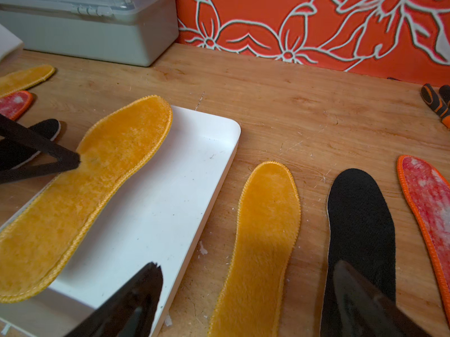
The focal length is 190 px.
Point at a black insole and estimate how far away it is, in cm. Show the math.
Position in the image: (363, 243)
Edge pixels: (328, 252), (395, 255)
Span in the image = √((395 − 328)² + (255 − 252)²) = 67 px
Physical span ≈ 7.5 cm
Distance = focal length × physical span / span in the image = 190 × 7.5 / 67 = 21.3 cm
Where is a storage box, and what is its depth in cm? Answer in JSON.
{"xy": [114, 31], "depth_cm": 39.7}
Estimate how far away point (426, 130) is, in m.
0.357
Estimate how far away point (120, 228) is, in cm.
22.9
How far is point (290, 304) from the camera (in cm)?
19.2
